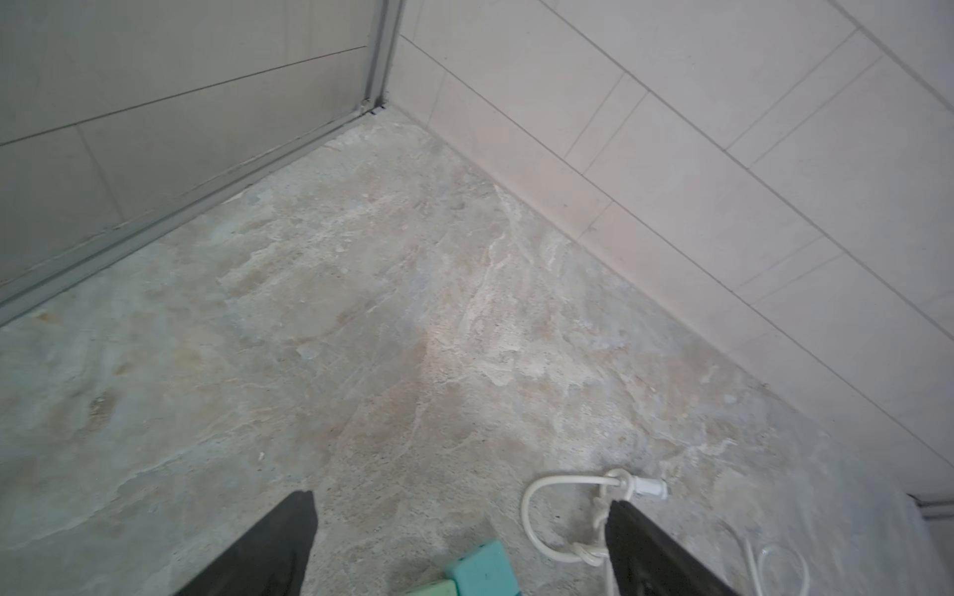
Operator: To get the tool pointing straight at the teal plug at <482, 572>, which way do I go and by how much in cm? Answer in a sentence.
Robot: The alignment correction needed for the teal plug at <482, 572> in the tool frame is 1.6 cm right and 15.8 cm down.
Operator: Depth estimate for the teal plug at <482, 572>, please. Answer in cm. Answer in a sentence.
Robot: The camera sees the teal plug at <482, 572> at a depth of 22.5 cm.
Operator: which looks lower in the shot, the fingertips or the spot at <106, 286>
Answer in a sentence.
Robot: The fingertips are lower in the shot.
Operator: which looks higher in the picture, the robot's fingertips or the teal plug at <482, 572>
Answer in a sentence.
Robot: In the picture, the robot's fingertips appear higher than the teal plug at <482, 572>.
